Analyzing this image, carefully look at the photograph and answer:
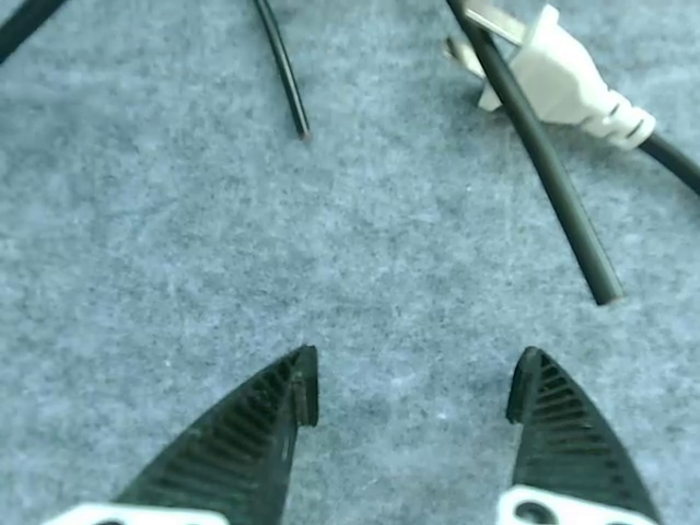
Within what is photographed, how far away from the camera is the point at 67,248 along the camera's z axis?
0.13 meters

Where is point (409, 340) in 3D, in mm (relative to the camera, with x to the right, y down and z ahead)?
(13, 20, 124)

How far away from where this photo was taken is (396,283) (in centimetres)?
12.4

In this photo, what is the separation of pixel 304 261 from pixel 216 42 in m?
0.06

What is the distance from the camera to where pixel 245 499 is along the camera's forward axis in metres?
0.08

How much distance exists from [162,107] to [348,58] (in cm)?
4.9

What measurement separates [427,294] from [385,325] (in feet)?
0.04

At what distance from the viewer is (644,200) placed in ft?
0.41

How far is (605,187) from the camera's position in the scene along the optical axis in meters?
0.12

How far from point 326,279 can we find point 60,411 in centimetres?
7.6

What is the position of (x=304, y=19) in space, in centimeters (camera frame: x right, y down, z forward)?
(-1.4, -6.2, 12.6)

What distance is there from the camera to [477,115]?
0.409ft

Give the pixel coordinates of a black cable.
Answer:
(541,164)

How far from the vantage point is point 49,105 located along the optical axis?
127mm

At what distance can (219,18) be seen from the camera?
12.7 cm
